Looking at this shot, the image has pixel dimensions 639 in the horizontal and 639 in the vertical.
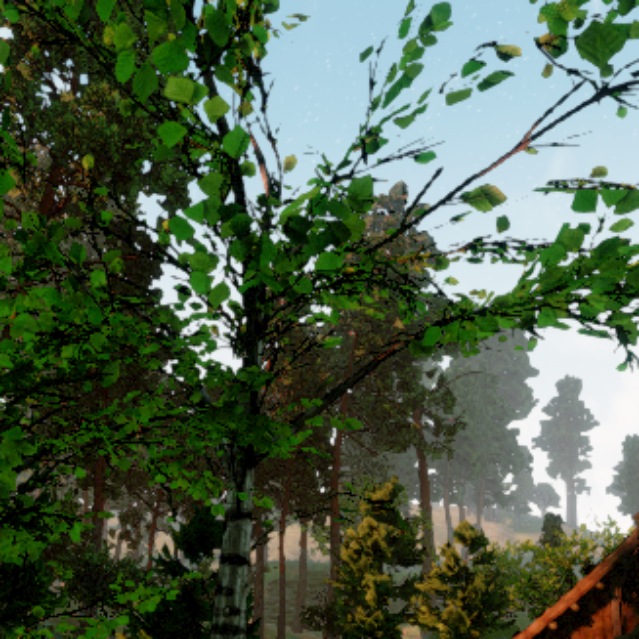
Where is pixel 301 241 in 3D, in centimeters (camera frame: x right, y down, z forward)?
(-23, -74, 653)

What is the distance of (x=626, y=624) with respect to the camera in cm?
1954

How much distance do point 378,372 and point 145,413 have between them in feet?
200

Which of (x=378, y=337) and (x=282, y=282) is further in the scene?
(x=378, y=337)

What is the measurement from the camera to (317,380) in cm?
6184

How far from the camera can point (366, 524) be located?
3431 cm

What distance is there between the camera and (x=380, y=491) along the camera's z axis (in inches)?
1426

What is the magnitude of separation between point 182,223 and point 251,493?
3.32m

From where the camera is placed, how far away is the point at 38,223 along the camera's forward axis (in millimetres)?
6975

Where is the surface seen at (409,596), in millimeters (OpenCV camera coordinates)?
(5022, 15840, 34857)

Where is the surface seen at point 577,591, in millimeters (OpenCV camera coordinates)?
(7920, 8599, 20110)

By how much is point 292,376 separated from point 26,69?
106 ft

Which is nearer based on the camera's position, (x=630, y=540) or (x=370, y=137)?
(x=370, y=137)

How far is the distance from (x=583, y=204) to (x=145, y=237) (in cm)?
4359

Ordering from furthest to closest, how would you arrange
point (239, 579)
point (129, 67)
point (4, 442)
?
point (239, 579)
point (129, 67)
point (4, 442)

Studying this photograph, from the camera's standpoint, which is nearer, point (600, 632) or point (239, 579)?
point (239, 579)

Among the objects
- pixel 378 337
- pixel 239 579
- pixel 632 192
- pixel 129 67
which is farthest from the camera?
pixel 378 337

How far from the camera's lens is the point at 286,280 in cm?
738

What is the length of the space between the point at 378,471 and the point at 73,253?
7230 cm

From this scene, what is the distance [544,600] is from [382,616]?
14.4 m

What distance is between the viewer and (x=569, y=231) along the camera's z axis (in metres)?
8.40

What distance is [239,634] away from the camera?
6.71 metres

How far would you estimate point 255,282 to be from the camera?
7.40 metres
